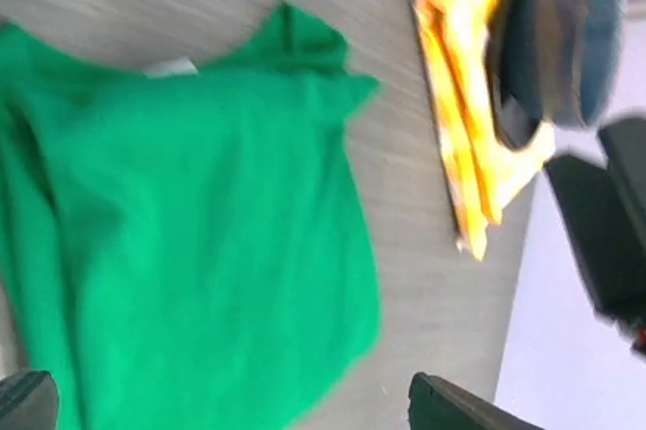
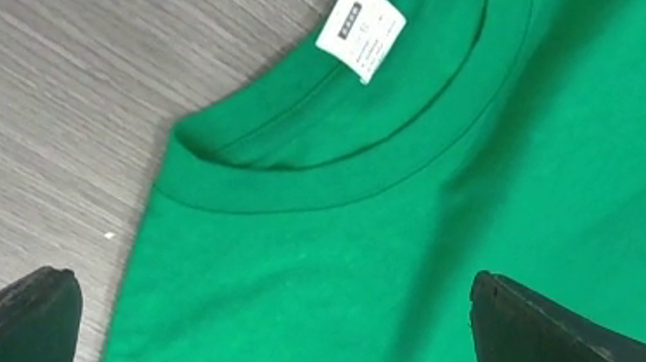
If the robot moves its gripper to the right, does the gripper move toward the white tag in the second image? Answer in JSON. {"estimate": true}
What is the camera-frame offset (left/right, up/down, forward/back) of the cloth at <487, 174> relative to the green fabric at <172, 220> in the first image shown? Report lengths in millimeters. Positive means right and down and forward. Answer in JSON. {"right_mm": 229, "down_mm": -74, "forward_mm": 241}
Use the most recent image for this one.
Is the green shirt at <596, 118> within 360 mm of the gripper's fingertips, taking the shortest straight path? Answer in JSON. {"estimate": true}
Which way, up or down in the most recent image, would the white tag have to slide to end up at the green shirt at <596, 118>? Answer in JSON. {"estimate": "down"}
